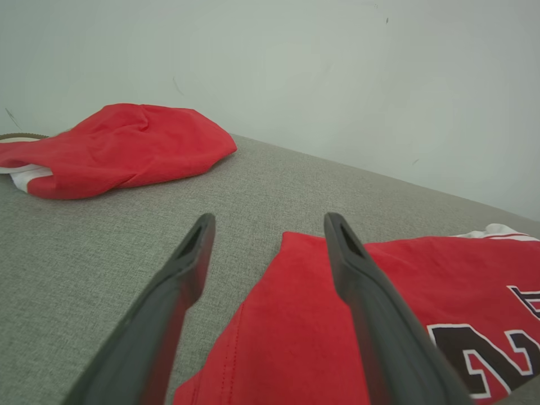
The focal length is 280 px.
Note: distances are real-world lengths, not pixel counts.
How far are pixel (232, 386) and pixel (130, 198) from each other? Tell me briefly.
Answer:
I'd say 18.2 centimetres.
Give me the depth of pixel (494, 180). Tell me briefly.
Answer:
I'd estimate 61.6 centimetres.
Range to pixel (130, 198)? Tell me briefly.
Answer:
It's roughly 25.0 centimetres from the lens.
Please verify whether the lens is less than 70 centimetres from pixel (288, 158). Yes or no?
Answer:
Yes.
